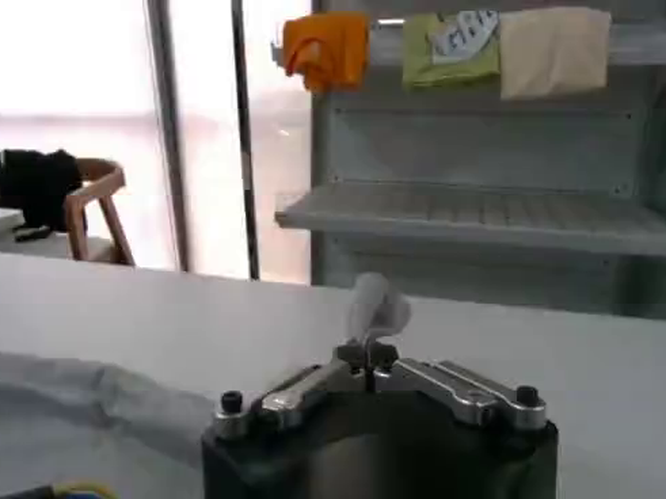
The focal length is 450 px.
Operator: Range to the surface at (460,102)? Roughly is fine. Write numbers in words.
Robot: one hundred twenty-four centimetres
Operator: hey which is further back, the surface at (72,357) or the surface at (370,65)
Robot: the surface at (370,65)
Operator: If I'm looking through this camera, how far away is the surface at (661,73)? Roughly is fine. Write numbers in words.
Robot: one hundred four centimetres
